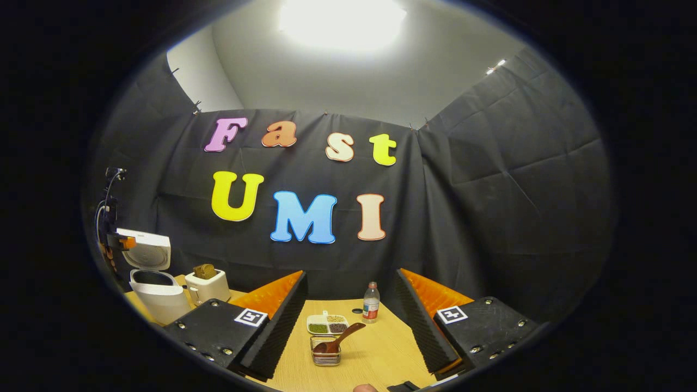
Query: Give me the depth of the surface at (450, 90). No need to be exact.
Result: About 5 ft.
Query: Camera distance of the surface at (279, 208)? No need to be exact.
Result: About 3 ft.
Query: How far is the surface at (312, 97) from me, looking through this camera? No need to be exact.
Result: About 8 ft.
